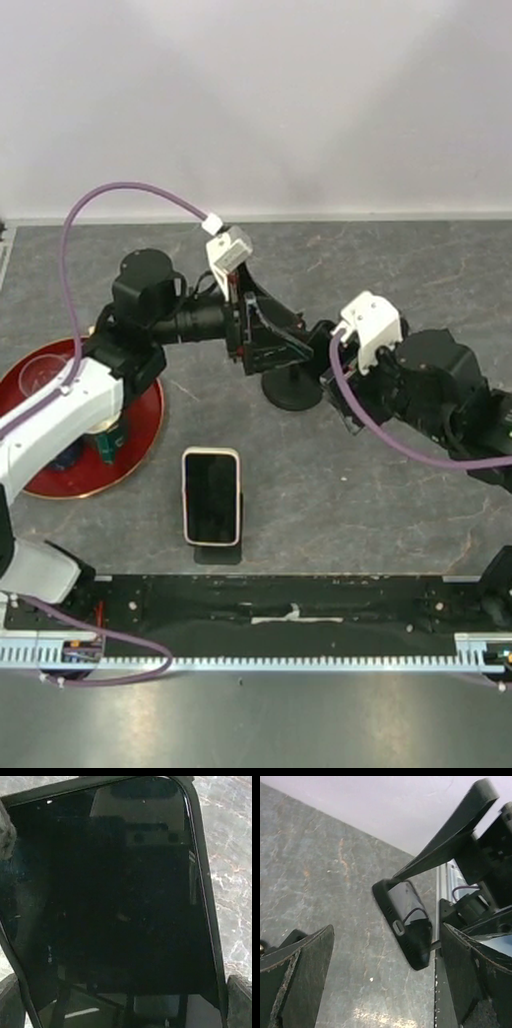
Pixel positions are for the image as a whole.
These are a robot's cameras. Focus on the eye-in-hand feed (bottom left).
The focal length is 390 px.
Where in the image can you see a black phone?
(116,939)

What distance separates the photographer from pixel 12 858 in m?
0.12

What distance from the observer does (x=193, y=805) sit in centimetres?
11.6

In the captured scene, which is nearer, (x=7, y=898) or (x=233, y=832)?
(x=7, y=898)

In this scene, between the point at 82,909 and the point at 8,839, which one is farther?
the point at 82,909

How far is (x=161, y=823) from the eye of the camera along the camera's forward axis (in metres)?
0.12

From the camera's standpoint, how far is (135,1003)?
13.9 cm

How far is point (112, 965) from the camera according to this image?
0.13 metres

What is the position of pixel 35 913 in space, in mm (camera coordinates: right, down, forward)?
(-30, 4, 127)

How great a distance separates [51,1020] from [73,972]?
0.02 metres

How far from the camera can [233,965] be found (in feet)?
1.36

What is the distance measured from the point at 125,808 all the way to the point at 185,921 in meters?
0.04

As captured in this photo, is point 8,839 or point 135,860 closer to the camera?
point 8,839

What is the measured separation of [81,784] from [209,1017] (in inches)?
3.61

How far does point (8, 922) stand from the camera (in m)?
0.13

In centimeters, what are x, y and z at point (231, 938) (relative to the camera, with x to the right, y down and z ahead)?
(11.8, 4.1, 42.5)

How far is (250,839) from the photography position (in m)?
0.47

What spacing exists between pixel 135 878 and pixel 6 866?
0.04 meters
